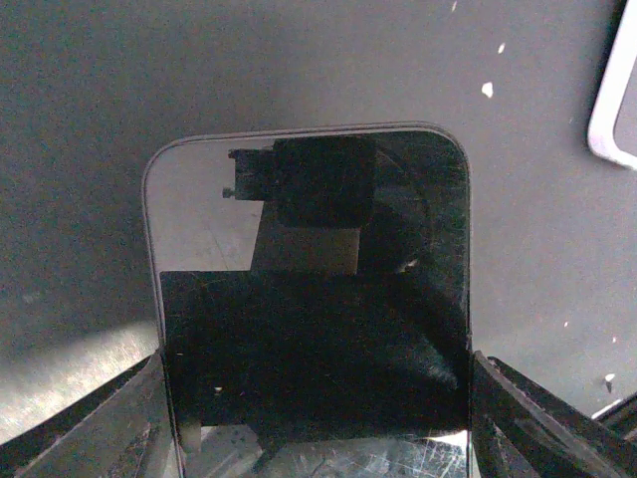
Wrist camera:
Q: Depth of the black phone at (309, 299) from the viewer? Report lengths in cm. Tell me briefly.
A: The black phone at (309, 299) appears at a camera distance of 8.3 cm.
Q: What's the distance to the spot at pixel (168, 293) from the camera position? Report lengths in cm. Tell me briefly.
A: From where the picture was taken, the spot at pixel (168, 293) is about 8.2 cm away.
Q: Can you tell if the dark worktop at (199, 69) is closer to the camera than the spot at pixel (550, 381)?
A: Yes
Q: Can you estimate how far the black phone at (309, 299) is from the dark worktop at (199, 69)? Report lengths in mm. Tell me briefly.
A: Straight-line distance, the dark worktop at (199, 69) to the black phone at (309, 299): 71 mm.
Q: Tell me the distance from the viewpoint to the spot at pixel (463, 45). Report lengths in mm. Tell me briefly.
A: The camera is separated from the spot at pixel (463, 45) by 152 mm.
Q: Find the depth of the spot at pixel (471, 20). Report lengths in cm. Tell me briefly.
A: The estimated depth of the spot at pixel (471, 20) from the camera is 15.1 cm.
